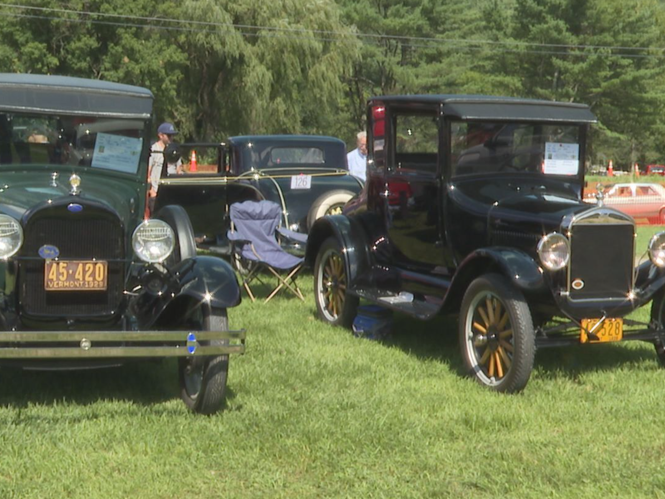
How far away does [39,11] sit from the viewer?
36.6 meters

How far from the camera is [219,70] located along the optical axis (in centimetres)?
3677

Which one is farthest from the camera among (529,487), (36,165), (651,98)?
(651,98)

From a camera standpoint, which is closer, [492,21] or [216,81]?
[216,81]

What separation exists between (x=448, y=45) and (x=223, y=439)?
179 feet

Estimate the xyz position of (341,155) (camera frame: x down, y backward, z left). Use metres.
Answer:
(-1.25, -13.04, -0.11)

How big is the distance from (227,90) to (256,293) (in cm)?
2707

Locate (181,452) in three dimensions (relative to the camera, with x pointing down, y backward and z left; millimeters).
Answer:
(1047, -5064, 781)

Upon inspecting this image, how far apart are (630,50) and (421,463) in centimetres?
5298

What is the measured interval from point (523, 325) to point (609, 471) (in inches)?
56.1

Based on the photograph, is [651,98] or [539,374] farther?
[651,98]

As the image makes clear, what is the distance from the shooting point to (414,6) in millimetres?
58790

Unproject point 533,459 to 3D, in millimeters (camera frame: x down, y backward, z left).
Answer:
(1068, -5040, -1026)

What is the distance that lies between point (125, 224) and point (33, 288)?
0.80 meters

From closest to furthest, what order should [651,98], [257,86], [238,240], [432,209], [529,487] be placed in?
[529,487], [432,209], [238,240], [257,86], [651,98]

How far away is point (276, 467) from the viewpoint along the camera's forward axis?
4867mm

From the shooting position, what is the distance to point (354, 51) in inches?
1547

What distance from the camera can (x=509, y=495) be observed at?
454 centimetres

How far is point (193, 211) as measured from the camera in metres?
11.9

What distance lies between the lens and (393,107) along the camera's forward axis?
26.7 feet

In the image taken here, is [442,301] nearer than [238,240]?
Yes

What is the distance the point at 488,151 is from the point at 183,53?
3008cm

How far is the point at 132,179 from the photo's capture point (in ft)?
21.7
